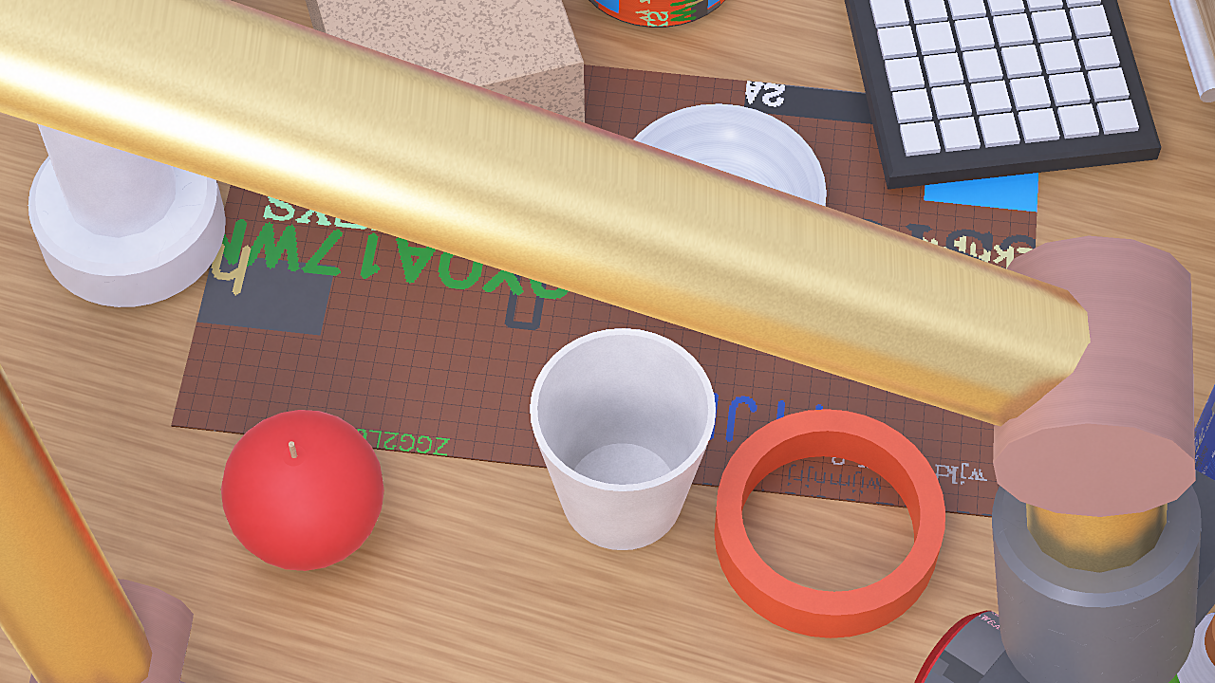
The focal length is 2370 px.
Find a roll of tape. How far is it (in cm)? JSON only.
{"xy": [858, 448], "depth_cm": 103.5}
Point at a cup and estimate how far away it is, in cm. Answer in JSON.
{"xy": [622, 433], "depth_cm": 104.1}
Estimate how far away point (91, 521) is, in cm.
103.5
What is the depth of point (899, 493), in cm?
103.8
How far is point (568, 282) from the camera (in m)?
0.58
